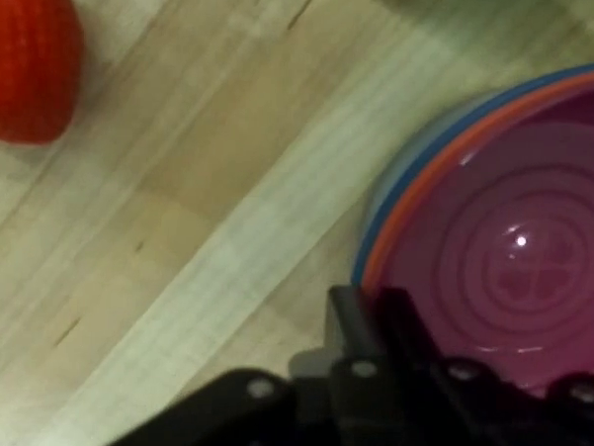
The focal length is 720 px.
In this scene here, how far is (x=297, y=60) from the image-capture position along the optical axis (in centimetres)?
20.8

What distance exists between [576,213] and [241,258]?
9.9 cm

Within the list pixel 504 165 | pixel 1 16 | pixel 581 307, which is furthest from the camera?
pixel 581 307

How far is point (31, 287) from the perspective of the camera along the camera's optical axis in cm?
22.0

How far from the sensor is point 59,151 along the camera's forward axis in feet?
0.68

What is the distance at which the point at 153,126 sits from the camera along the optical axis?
20.9 centimetres

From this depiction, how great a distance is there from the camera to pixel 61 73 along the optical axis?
172 millimetres

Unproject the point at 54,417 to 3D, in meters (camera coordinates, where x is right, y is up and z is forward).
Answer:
(-0.081, -0.065, 0.235)

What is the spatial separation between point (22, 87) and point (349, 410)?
108 millimetres

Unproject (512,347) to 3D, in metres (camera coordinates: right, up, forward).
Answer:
(0.067, -0.039, 0.231)

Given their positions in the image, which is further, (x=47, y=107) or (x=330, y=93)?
(x=330, y=93)

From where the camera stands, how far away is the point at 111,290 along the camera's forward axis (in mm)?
223

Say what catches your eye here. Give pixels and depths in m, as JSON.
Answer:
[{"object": "orange bowl", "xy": [485, 128], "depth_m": 0.168}, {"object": "table", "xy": [105, 220], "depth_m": 0.216}]

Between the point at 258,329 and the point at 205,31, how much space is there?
0.309 feet

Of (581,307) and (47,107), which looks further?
(581,307)

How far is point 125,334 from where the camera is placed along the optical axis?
22.9cm

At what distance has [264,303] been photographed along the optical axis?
0.23 metres

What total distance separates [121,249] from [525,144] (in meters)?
0.12
